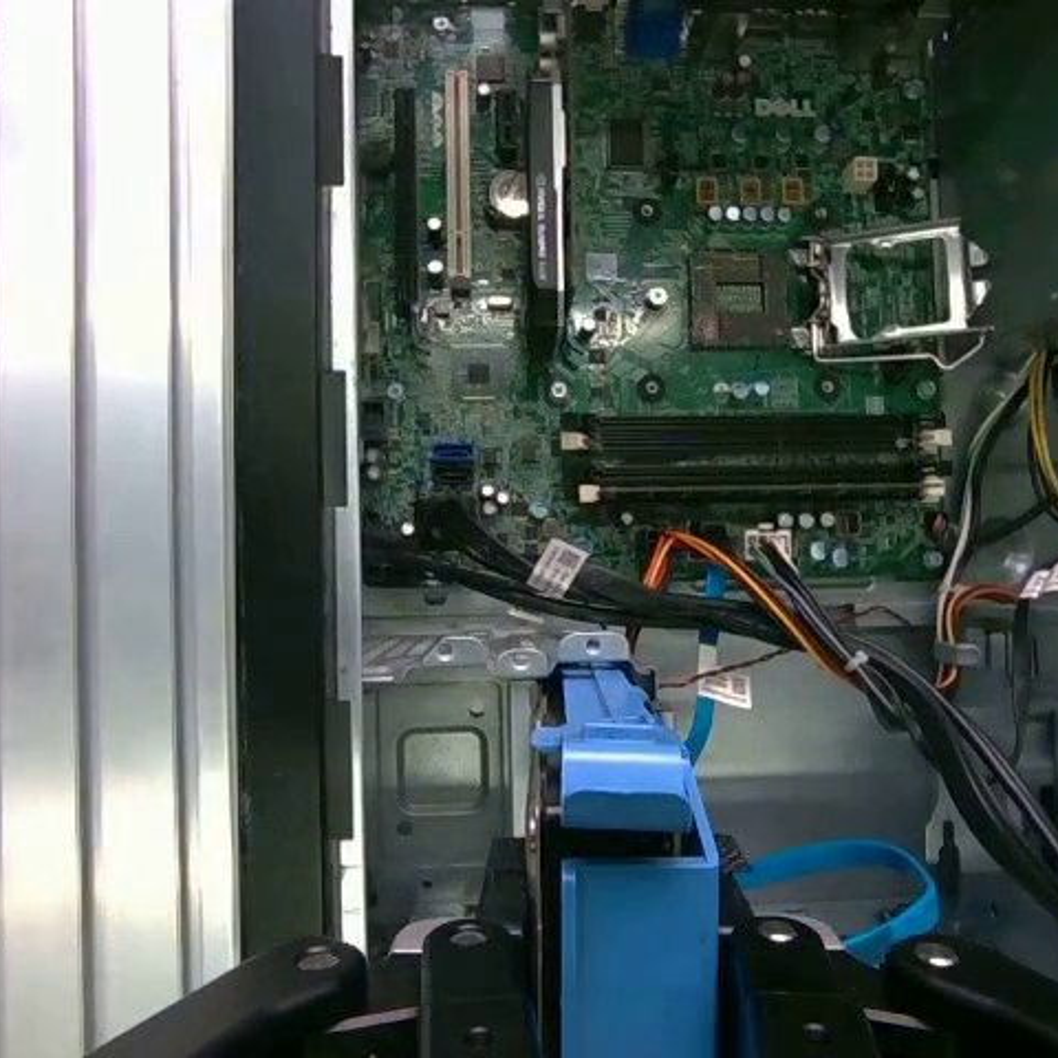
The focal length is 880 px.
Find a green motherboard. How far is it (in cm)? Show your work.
Position in the image: (779, 133)
Opposite edges: (646, 60), (650, 543)
Span in pixels = √((650 - 646)² + (543 - 60)²) = 483 px
True span ≈ 20.6 cm
Distance = focal length · true span / span in pixels = 880 · 20.6 / 483 = 37.5 cm
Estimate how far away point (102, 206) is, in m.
0.369
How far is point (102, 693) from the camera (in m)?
0.359
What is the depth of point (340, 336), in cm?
20.4
